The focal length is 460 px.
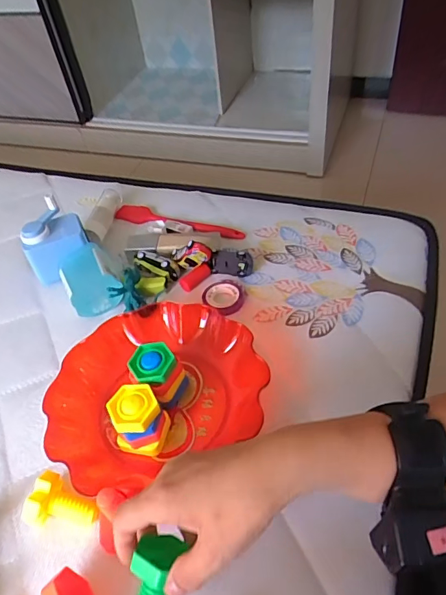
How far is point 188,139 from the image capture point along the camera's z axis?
4.656ft

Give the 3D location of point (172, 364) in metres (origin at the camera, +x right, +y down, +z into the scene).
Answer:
(-0.048, 0.064, 0.433)

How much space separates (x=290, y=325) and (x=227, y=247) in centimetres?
15.1

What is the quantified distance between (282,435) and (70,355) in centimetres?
26.4

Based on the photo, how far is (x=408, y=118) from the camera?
143.3 centimetres

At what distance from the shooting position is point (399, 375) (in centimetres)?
45.7

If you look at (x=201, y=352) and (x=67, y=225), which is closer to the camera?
(x=201, y=352)

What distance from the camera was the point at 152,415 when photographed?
0.40 m

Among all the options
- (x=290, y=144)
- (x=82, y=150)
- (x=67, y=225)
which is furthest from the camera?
(x=82, y=150)

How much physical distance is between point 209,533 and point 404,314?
0.34 meters

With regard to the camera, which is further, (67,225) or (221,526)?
(67,225)

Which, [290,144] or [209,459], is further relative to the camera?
[290,144]

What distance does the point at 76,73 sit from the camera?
1.33 metres

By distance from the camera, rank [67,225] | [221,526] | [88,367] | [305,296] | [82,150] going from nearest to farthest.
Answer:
1. [221,526]
2. [88,367]
3. [305,296]
4. [67,225]
5. [82,150]

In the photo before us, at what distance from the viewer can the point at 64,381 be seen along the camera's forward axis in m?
0.45

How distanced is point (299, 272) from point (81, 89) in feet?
3.73

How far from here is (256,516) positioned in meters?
0.26

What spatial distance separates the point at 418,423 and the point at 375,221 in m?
0.38

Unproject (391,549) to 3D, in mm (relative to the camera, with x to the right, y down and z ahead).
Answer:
(101, 151, 272)

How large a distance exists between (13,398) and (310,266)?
369 mm

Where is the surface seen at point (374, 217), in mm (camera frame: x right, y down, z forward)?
(208, -110, 625)

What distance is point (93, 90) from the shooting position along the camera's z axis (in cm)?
142.3
